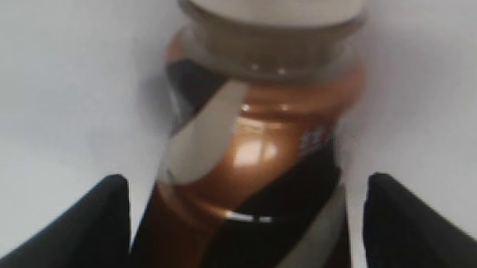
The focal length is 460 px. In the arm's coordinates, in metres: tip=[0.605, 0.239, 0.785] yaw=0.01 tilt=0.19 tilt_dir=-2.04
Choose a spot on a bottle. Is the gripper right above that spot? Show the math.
Bottle: pixel (242, 246)
Where the gripper would land: (253, 161)
Offset right in the image ~ 0.001 m
Offset up in the image ~ 0.021 m (measured in the arm's xy plane; from this camera angle, the point appears below the landing spot)
Image right, in the arm's axes = (cos(yaw), sin(yaw)) = (cos(0.01), sin(0.01)) = (1.000, 0.010)
Image up, in the arm's axes = (-sin(yaw), cos(yaw)) = (-0.010, 1.000)
Move = offset right * image right + offset up * image up = 0.001 * (1.000, 0.010) + 0.021 * (-0.010, 1.000) = (0.001, 0.021) m
Goal = tip + move = (0.605, 0.239) + (0.001, 0.021) = (0.606, 0.260) m
Distance to move = sqrt(0.001**2 + 0.021**2) = 0.021 m
Lined up (within 0.02 m)? 0.021 >= 0.02, so no
